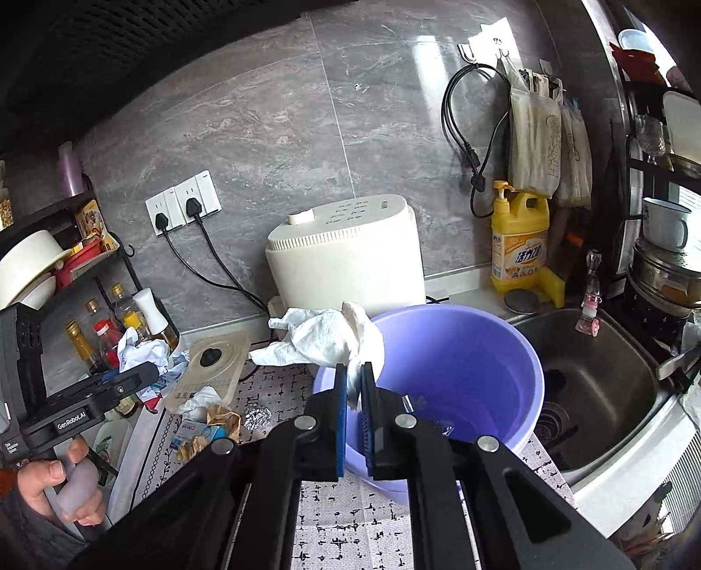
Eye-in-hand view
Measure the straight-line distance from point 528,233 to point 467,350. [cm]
approximately 34.6 cm
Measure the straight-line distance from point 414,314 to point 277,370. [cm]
approximately 32.2 cm
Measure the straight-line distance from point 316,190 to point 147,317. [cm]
approximately 47.1 cm
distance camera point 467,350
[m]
approximately 0.274 m
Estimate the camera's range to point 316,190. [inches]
approximately 18.6 in
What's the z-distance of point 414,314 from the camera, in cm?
approximately 28.5 cm
